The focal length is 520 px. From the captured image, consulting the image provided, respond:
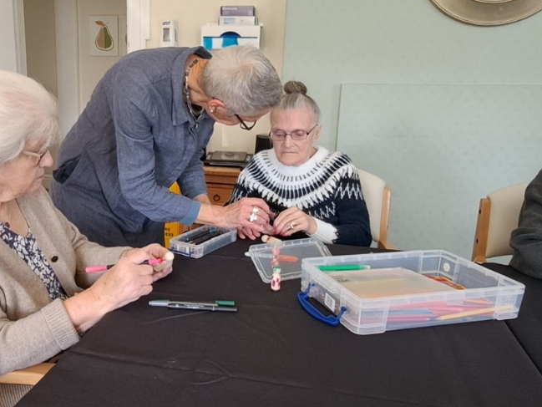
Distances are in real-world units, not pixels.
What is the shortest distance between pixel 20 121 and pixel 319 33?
2.21m

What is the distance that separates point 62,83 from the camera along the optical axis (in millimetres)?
5065

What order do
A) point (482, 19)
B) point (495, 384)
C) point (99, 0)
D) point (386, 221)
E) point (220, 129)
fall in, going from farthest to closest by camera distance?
point (99, 0), point (220, 129), point (482, 19), point (386, 221), point (495, 384)

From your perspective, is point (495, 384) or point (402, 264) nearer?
point (495, 384)

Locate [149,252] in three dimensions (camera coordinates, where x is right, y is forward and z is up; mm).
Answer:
(-306, 1298, -125)

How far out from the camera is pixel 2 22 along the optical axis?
3408mm

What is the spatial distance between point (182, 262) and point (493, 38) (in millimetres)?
2245

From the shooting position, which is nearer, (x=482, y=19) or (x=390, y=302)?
(x=390, y=302)

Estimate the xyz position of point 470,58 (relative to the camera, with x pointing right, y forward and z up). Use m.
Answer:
(1.00, 2.95, 0.74)

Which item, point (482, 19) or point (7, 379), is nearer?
point (7, 379)

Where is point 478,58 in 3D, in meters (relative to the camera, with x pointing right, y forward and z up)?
(1.04, 2.94, 0.74)

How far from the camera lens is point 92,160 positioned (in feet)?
5.59

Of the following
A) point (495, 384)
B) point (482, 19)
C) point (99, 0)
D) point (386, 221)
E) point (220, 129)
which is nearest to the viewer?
point (495, 384)

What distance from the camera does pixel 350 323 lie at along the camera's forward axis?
1.07 meters

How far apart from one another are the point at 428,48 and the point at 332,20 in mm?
515

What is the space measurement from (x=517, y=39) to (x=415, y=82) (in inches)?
19.4

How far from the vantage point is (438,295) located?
1.11 meters

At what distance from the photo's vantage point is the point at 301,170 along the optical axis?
6.53 ft

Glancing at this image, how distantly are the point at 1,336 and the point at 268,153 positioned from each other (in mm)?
1352

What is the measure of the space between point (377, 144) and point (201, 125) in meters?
1.51

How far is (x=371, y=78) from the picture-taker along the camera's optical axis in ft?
9.88

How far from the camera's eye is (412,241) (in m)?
3.17

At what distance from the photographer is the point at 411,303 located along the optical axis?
1.10 m
